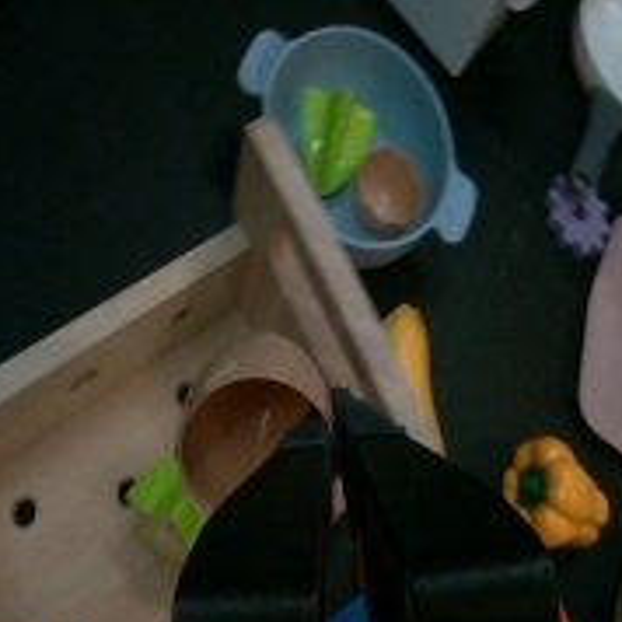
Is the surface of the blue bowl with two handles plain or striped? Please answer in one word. Plain
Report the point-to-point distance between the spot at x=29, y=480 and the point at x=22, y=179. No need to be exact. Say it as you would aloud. Sixteen centimetres.
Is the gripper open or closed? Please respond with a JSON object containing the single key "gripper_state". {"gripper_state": "closed"}
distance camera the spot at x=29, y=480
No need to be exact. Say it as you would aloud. Thirty-two centimetres.
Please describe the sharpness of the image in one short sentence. The image is somewhat blurry and lacks fine detail.
